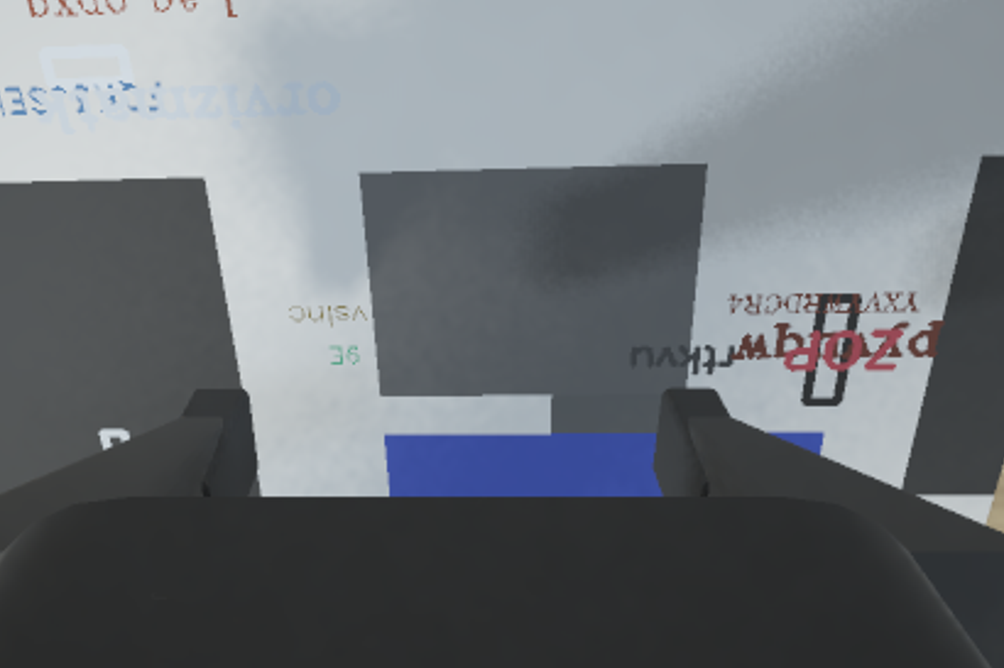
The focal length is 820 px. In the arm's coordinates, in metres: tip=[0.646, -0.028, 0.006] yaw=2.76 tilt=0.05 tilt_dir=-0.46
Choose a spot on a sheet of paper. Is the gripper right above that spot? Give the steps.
Sheet of paper: pixel (468, 30)
Spot straight below the gripper: (462, 345)
Error right in the picture ~ 0.000 m
Error up in the picture ~ 0.056 m
Picture right, in the arm's axes = (cos(yaw), sin(yaw)) = (cos(2.76), sin(2.76)) = (-0.928, 0.372)
Picture up, in the arm's axes = (-sin(yaw), cos(yaw)) = (-0.372, -0.928)
Move = error right * picture right + error up * picture up = 0.000 * (-0.928, 0.372) + 0.056 * (-0.372, -0.928) = (-0.021, -0.052) m
New position = tip + move = (0.646, -0.028) + (-0.021, -0.052) = (0.625, -0.080) m
Distance to move = sqrt((-0.021)**2 + (-0.052)**2) = 0.056 m
Lined up (within 0.02 m)? 0.056 >= 0.02, so no
